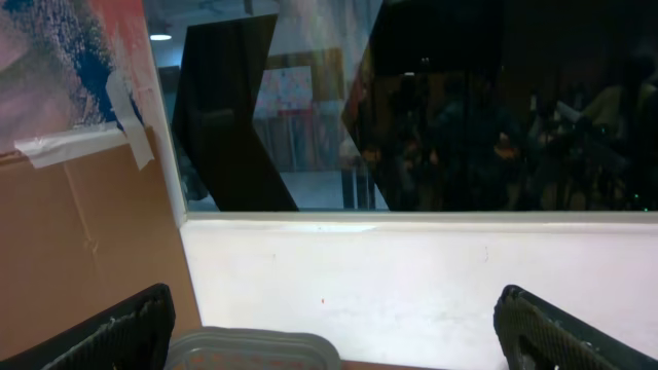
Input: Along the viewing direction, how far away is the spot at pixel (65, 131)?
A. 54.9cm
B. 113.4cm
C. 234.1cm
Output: A
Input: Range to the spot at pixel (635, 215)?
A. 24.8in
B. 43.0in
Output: A
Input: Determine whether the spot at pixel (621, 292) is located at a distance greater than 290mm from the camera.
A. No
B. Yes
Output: B
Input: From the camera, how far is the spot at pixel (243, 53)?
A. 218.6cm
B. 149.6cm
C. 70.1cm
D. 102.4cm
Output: C
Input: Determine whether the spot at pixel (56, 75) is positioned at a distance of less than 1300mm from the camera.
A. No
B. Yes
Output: B
